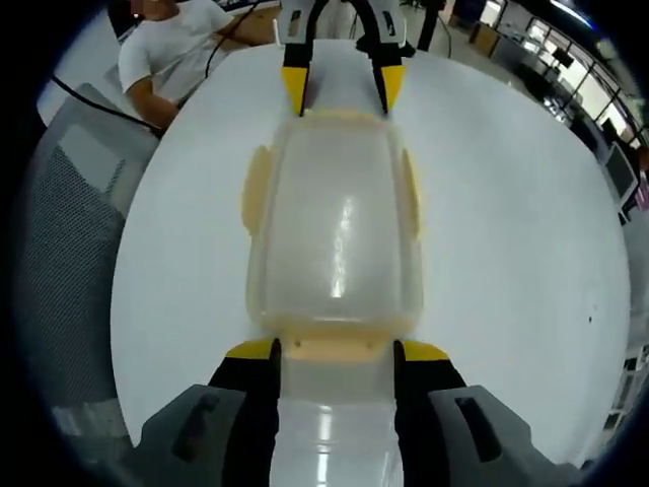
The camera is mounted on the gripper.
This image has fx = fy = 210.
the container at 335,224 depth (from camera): 5.6 inches.
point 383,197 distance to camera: 5.9 inches.
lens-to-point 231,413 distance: 1.7 inches.
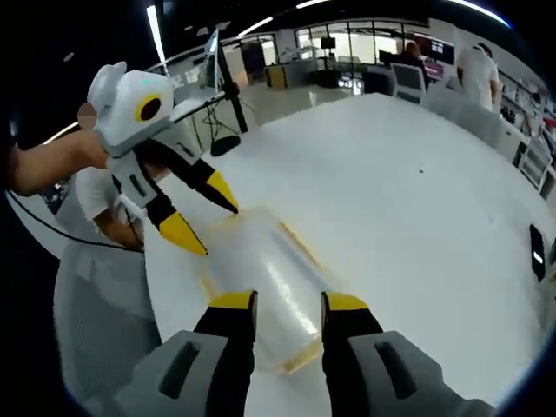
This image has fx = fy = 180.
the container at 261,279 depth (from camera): 9.3 inches.
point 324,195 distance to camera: 12.6 inches.
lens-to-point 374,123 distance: 19.7 inches.
